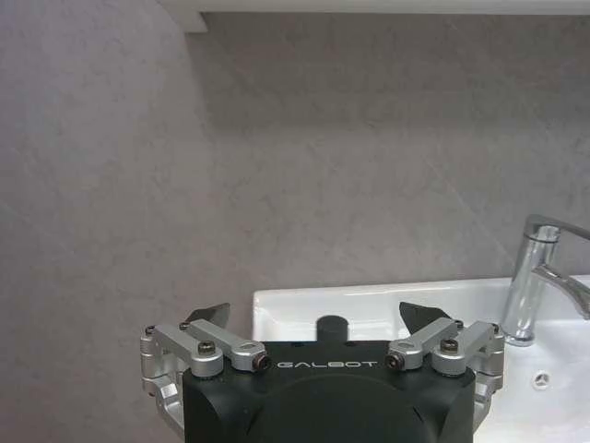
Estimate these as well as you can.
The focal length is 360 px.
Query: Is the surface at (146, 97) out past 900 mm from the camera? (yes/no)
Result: No.
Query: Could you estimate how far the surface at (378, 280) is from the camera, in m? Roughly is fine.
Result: Close to 0.58 m.
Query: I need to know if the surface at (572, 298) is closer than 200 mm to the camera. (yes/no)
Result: No.
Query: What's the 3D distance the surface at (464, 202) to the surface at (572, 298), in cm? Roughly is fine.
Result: It comes to 19 cm.
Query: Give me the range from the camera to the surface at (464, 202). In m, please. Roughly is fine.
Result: Close to 0.56 m.
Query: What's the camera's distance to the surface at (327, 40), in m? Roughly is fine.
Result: Somewhere near 0.48 m.
